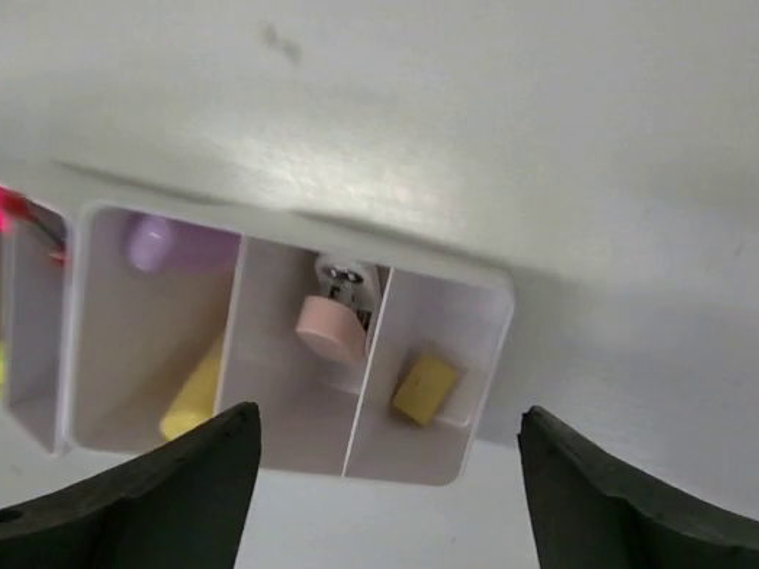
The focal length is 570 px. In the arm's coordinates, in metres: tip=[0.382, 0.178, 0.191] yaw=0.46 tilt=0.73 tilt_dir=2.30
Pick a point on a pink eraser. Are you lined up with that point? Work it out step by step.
Pink eraser: at (331, 330)
Going straight down, the gripper lands at: (470, 330)
Offset right in the picture ≈ -0.045 m
Offset up in the picture ≈ 0.010 m
Picture right, in the arm's axes = (cos(yaw), sin(yaw)) = (cos(0.46), sin(0.46)) = (0.896, 0.444)
Picture up, in the arm's axes = (-sin(yaw), cos(yaw)) = (-0.444, 0.896)
Move = offset right × picture right + offset up × picture up = -0.045 × (0.896, 0.444) + 0.010 × (-0.444, 0.896) = (-0.045, -0.011) m
Target = tip + move = (0.382, 0.178) + (-0.045, -0.011) = (0.337, 0.167) m
Length of the move = √((-0.045)² + (-0.011)²) = 0.046 m
Lined up (within 0.02 m)? 0.046 ≥ 0.02, so no
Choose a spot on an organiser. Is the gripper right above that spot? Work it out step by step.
Organiser: at (105, 334)
Going straight down, the gripper lands at: (470, 330)
Offset right in the picture ≈ -0.119 m
Offset up in the picture ≈ 0.011 m
Picture right, in the arm's axes = (cos(yaw), sin(yaw)) = (cos(0.46), sin(0.46)) = (0.896, 0.444)
Picture up, in the arm's axes = (-sin(yaw), cos(yaw)) = (-0.444, 0.896)
Move = offset right × picture right + offset up × picture up = -0.119 × (0.896, 0.444) + 0.011 × (-0.444, 0.896) = (-0.112, -0.043) m
Target = tip + move = (0.382, 0.178) + (-0.112, -0.043) = (0.270, 0.135) m
Length of the move = √((-0.112)² + (-0.043)²) = 0.120 m
Lined up (within 0.02 m)? 0.120 ≥ 0.02, so no
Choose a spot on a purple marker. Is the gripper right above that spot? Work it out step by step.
Purple marker: at (160, 243)
Going straight down, the gripper lands at: (470, 330)
Offset right in the picture ≈ -0.094 m
Offset up in the picture ≈ 0.044 m
Picture right, in the arm's axes = (cos(yaw), sin(yaw)) = (cos(0.46), sin(0.46)) = (0.896, 0.444)
Picture up, in the arm's axes = (-sin(yaw), cos(yaw)) = (-0.444, 0.896)
Move = offset right × picture right + offset up × picture up = -0.094 × (0.896, 0.444) + 0.044 × (-0.444, 0.896) = (-0.104, -0.002) m
Target = tip + move = (0.382, 0.178) + (-0.104, -0.002) = (0.278, 0.176) m
Length of the move = √((-0.104)² + (-0.002)²) = 0.104 m
Lined up (within 0.02 m)? 0.104 ≥ 0.02, so no
